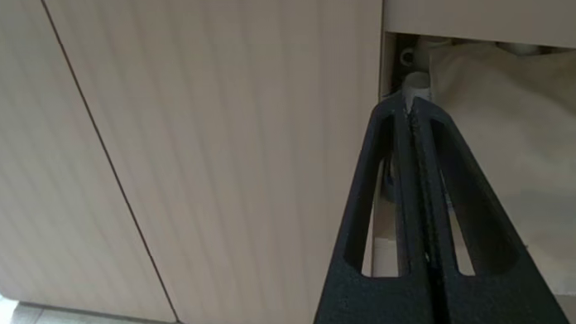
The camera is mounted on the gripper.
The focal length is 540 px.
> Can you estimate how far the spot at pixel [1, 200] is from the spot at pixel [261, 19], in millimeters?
About 647 mm, straight-line.
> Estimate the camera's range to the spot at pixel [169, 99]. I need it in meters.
I'd say 0.732 m.
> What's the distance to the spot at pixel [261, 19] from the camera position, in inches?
24.0 in or so.
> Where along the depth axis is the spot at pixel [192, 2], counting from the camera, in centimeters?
Estimated at 61.6 cm.
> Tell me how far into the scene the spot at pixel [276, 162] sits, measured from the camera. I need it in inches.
It's about 30.3 in away.
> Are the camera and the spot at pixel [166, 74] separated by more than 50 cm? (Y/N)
Y
